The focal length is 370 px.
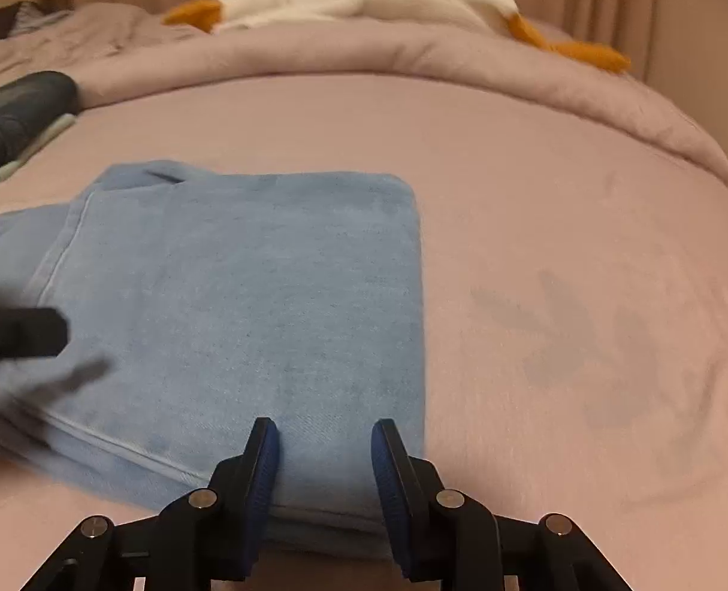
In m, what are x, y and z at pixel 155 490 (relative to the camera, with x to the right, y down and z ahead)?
(-0.071, 0.067, 0.099)

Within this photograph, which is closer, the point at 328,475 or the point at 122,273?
the point at 328,475

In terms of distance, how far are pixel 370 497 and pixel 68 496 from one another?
0.12m

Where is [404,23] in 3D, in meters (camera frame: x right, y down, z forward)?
(0.086, -0.479, 0.514)

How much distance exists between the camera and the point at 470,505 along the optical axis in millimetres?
72

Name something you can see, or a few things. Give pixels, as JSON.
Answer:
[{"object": "bed sheet", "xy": [594, 286]}, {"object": "rolled pink duvet", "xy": [444, 64]}]

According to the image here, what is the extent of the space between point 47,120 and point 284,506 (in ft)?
2.02

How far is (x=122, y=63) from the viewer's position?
0.51m

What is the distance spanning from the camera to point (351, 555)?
0.09 m

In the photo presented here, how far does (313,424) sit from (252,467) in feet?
0.11

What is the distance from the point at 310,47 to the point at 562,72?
44.5 centimetres

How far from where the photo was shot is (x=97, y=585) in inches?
1.48

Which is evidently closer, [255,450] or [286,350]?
[255,450]

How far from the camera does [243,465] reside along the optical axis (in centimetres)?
8.6

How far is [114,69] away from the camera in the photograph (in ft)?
1.65

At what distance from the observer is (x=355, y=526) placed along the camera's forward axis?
97 mm

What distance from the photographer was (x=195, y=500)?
68mm

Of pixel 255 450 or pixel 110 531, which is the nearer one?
pixel 110 531
